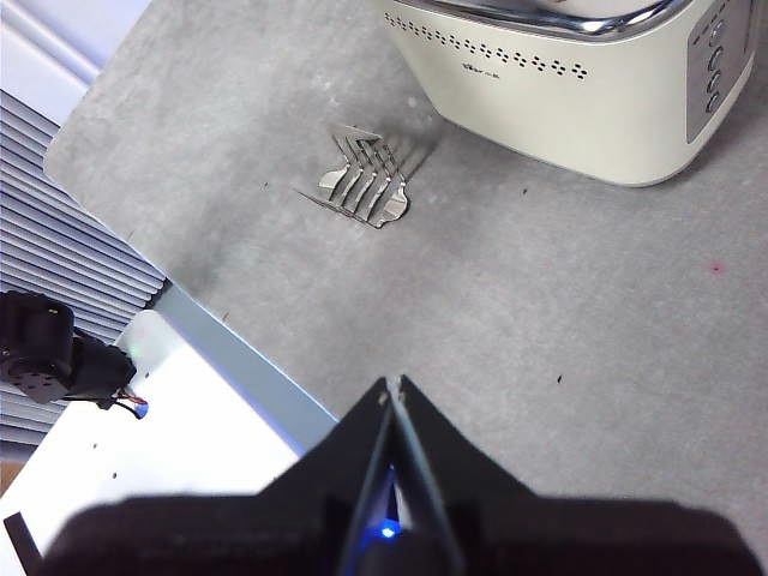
distance gripper fingertips→the toaster?
a) 269 mm b) 136 mm

a

For a straight-on approach to the button at (x=715, y=59), what lateral and vertical repositioning does the gripper need first?
a) left: 191 mm and up: 81 mm b) left: 191 mm and down: 81 mm c) right: 191 mm and down: 81 mm d) right: 191 mm and up: 81 mm

d

